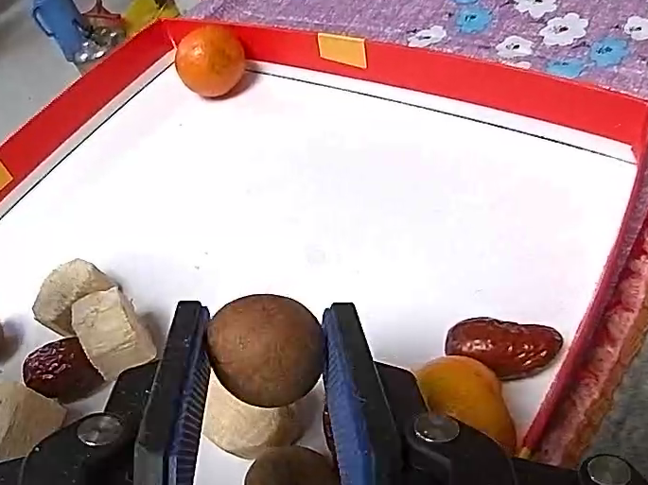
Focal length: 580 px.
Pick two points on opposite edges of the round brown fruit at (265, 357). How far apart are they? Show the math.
Real size ≈ 2.2 cm
Opposite edges: (265, 294), (265, 407)
Size in the image = 407 - 294 = 113 px
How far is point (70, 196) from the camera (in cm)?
26.6
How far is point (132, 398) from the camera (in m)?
0.09
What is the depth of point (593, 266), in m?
0.15
